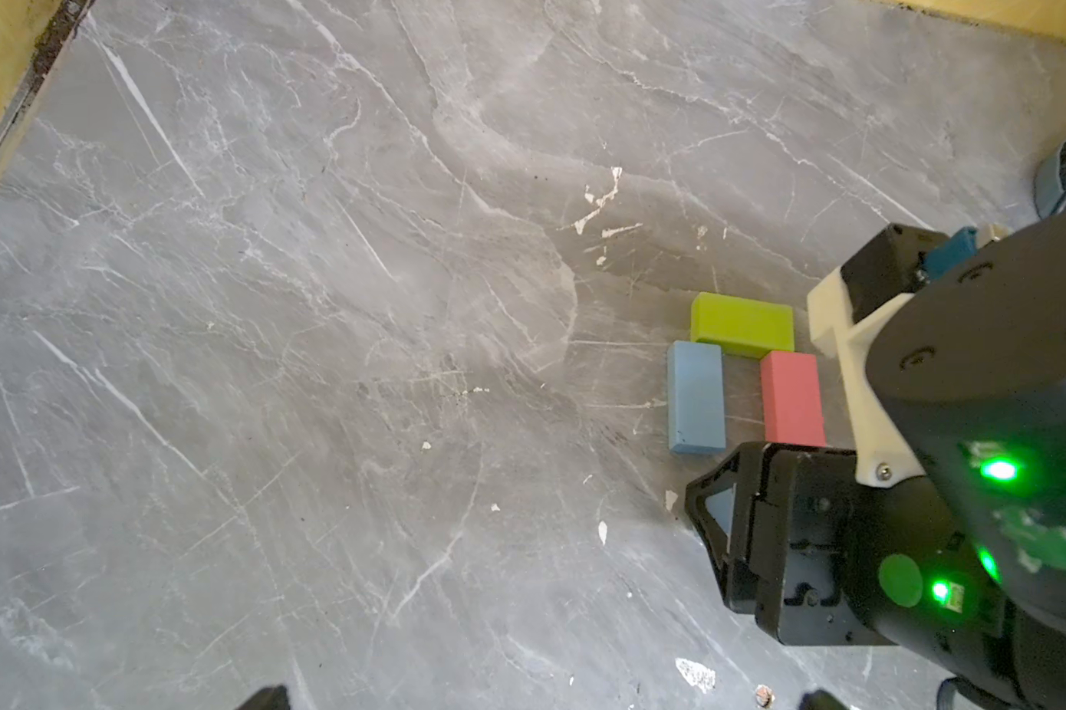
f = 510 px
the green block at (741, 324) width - 3.3 cm.
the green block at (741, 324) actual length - 6.4 cm.
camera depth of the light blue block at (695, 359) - 30.2 cm.
